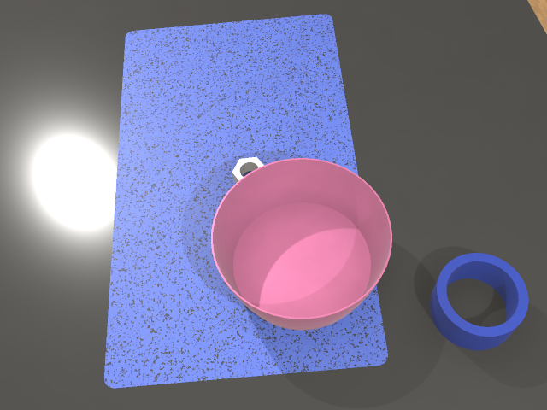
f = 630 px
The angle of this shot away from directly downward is 30 deg.
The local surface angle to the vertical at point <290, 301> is 90 deg.
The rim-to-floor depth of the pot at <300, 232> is 8cm.
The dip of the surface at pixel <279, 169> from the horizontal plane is 82 deg.
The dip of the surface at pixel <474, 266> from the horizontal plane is 90 deg.
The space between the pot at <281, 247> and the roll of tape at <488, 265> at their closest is 6cm.
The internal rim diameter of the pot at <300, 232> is 19cm.
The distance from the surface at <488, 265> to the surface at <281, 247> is 24cm.
